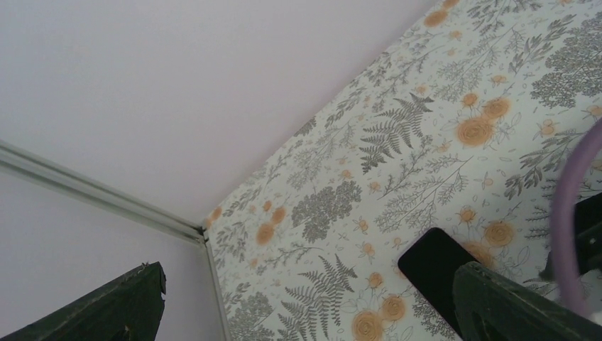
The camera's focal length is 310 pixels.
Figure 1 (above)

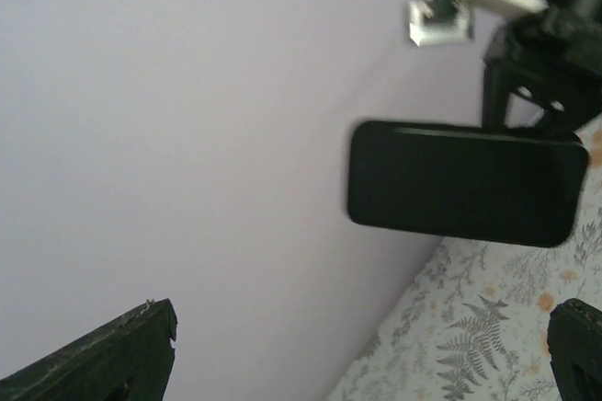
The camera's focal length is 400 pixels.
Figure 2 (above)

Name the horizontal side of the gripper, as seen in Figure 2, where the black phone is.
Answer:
right
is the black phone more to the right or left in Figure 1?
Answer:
right
